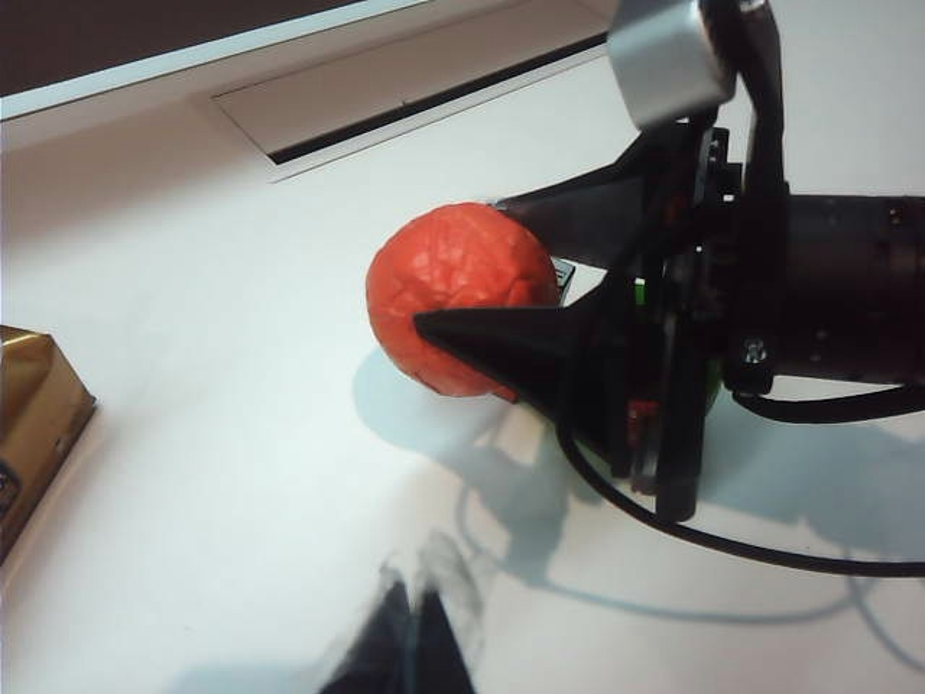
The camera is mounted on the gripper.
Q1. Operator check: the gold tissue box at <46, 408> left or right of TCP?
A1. Left

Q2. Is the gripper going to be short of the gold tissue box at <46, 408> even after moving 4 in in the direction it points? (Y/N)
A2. Y

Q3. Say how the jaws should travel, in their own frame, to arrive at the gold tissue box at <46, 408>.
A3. 6.9 in to the left, then 3.1 in down, then 6.6 in forward

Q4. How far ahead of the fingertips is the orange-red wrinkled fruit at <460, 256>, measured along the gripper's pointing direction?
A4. 6.0 in

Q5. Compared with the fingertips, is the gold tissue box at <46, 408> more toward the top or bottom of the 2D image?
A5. Top

